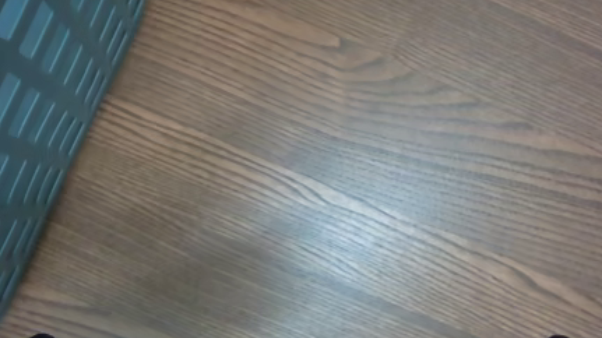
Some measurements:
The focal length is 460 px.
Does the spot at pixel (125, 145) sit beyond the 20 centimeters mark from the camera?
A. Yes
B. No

A

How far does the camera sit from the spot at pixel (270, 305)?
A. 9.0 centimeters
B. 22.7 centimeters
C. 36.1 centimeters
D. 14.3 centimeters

C

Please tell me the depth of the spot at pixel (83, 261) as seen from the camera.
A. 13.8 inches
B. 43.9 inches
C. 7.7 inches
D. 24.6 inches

A

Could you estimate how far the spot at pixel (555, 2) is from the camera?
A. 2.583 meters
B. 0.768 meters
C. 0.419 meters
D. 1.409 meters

C

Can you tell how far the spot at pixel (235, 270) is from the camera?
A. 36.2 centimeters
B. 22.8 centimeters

A

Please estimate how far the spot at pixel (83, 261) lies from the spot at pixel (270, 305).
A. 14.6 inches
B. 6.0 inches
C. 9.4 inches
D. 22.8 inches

B

